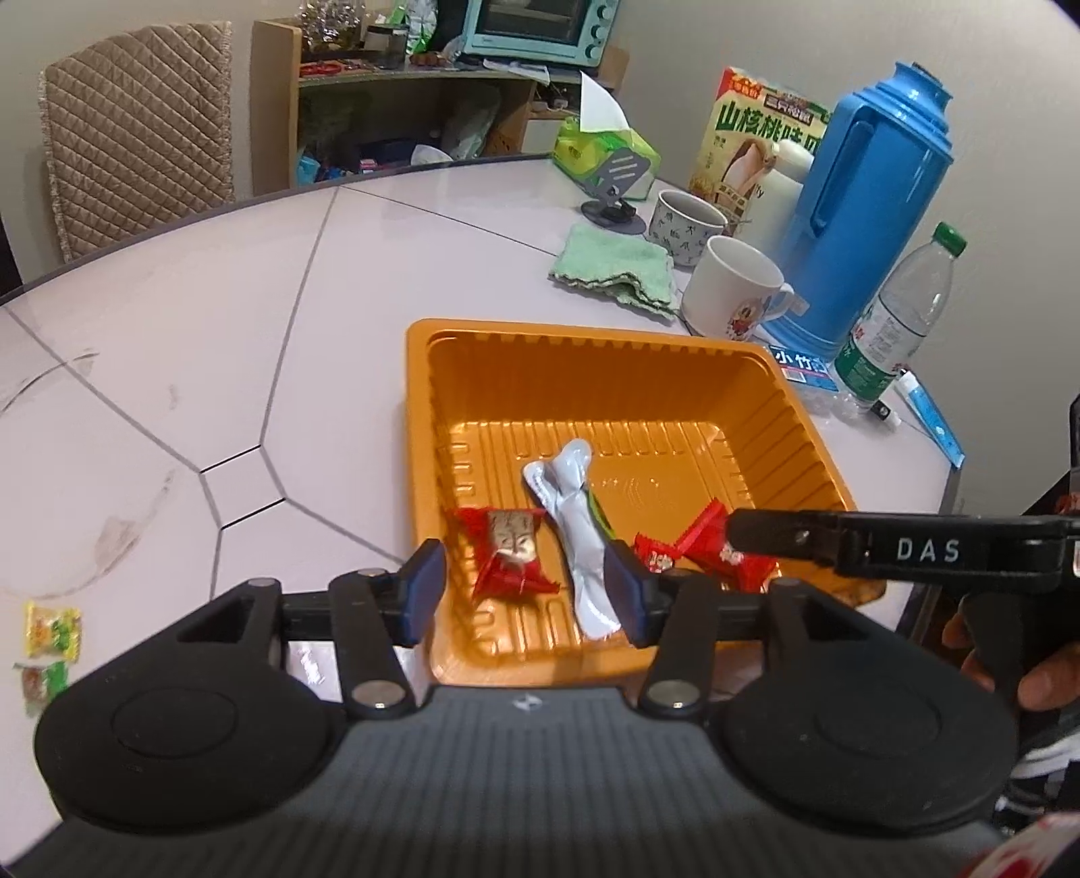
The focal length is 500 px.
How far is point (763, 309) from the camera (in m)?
0.423
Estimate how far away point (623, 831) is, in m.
0.038
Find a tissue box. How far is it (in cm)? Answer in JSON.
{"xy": [579, 153], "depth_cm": 62.8}
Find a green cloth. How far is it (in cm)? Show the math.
Location: (624, 266)
Endpoints: (563, 248), (674, 285)
Apparent span = √((674 - 563)² + (285 - 248)²) = 117 px
True span ≈ 11.7 cm
Distance from the camera = focal length × true span / apparent span = 500 × 11.7 / 117 = 50.0 cm
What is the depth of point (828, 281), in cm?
43.6
